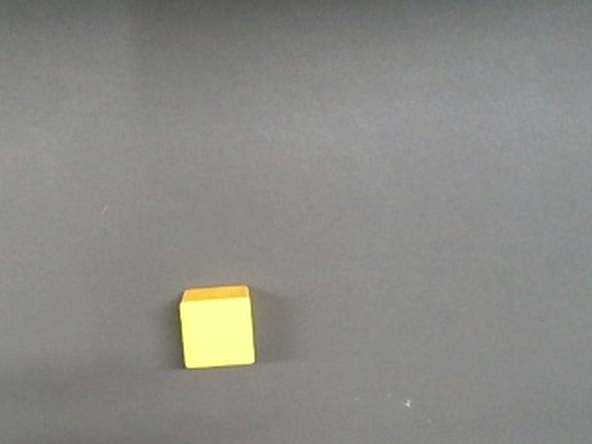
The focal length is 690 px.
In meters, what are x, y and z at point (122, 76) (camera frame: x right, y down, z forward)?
(-0.131, -0.108, 0.515)

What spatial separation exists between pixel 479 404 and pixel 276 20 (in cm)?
33.9

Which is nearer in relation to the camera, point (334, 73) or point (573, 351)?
point (334, 73)

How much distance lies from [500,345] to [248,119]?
267 millimetres

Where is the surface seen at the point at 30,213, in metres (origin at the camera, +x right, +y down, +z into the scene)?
(-0.206, -0.008, 0.514)

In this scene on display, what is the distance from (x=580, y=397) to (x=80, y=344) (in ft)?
1.326

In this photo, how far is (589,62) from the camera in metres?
0.553

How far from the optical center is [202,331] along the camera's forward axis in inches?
18.90

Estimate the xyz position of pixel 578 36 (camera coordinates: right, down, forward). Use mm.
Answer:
(203, -133, 551)

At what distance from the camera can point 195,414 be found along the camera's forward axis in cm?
53.9

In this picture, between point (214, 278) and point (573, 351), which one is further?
point (573, 351)

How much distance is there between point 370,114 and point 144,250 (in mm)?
200

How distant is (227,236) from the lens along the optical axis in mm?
532

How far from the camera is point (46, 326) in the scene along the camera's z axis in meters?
0.521

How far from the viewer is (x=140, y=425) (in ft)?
1.756

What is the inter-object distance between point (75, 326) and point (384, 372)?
0.250 metres

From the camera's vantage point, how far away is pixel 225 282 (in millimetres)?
534

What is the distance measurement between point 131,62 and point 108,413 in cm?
27.6

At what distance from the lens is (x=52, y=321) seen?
52.1 cm

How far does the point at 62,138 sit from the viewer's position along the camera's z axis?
20.19 inches
